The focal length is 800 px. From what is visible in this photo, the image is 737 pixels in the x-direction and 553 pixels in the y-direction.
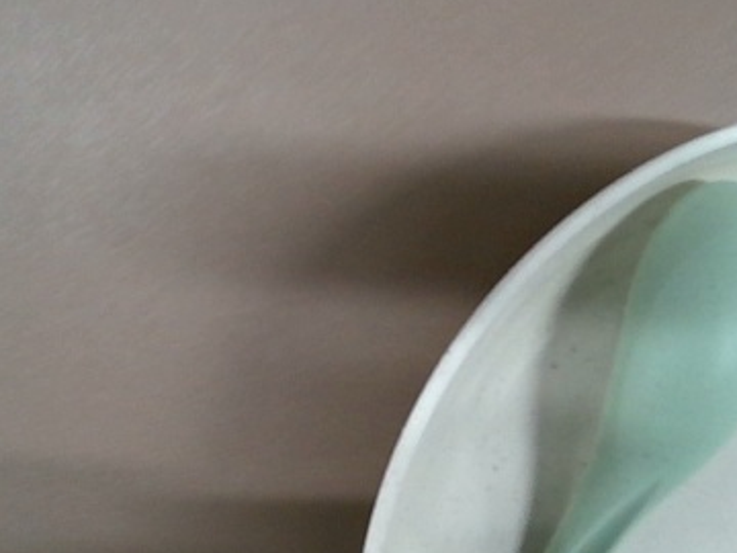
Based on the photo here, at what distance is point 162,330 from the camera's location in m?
0.188

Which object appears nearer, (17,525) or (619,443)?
(619,443)

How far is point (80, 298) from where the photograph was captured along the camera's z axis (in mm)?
187

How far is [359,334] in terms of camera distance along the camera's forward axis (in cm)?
19.0

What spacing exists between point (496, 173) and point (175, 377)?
0.090 metres

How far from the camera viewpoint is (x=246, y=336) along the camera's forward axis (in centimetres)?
18.9

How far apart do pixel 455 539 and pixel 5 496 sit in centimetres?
11.0

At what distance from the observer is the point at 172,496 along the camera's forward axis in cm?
19.3

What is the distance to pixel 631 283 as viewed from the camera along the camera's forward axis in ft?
0.531

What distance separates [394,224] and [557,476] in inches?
2.70

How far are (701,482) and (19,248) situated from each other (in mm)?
172

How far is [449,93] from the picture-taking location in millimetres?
184

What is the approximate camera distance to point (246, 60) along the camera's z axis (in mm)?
182

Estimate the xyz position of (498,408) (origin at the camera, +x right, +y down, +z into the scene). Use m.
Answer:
(0.027, 0.027, 0.162)

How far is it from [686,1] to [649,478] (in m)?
0.109

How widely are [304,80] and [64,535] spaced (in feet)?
0.404

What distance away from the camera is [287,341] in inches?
7.47

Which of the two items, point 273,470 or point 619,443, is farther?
point 273,470

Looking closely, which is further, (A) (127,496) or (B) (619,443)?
(A) (127,496)

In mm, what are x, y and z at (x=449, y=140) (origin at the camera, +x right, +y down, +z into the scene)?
(19, -31, 186)

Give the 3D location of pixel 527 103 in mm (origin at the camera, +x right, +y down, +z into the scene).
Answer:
(37, -39, 185)
